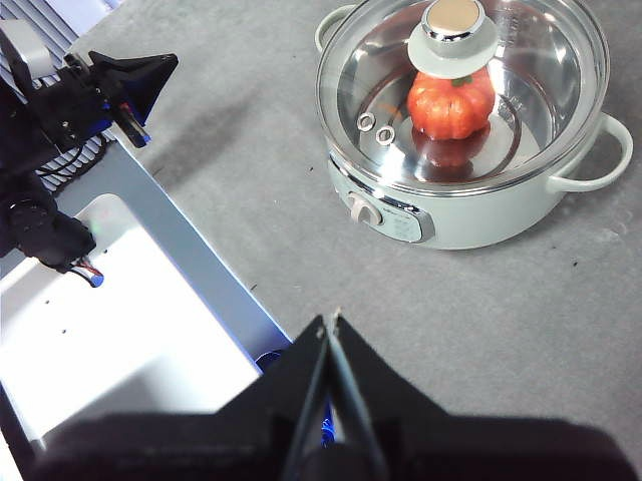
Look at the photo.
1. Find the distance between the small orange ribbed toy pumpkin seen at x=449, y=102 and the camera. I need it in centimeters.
41.7cm
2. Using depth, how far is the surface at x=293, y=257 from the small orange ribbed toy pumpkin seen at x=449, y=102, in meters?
0.229m
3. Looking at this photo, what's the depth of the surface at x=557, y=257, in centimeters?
44.5cm
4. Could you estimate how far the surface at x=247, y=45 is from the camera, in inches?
25.6in
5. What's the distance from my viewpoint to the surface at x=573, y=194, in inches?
18.3in
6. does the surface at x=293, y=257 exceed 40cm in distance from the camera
yes
